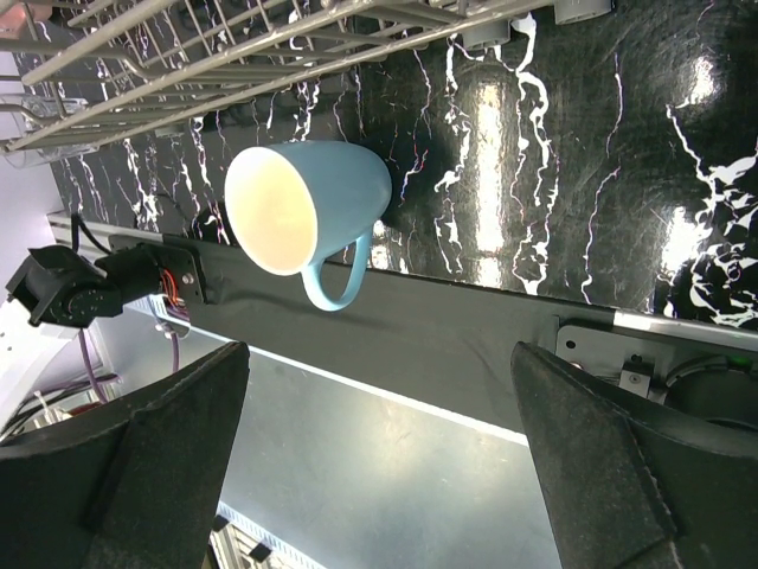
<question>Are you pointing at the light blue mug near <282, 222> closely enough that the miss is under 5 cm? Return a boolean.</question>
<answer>false</answer>
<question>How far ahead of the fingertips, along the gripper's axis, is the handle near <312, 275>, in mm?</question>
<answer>roughly 123 mm</answer>
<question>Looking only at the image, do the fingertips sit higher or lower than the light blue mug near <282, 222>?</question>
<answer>lower</answer>
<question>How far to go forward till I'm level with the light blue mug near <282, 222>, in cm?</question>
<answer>roughly 17 cm</answer>
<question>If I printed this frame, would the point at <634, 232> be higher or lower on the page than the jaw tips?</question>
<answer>higher</answer>
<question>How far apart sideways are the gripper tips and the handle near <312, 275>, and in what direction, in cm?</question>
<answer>left 4 cm</answer>
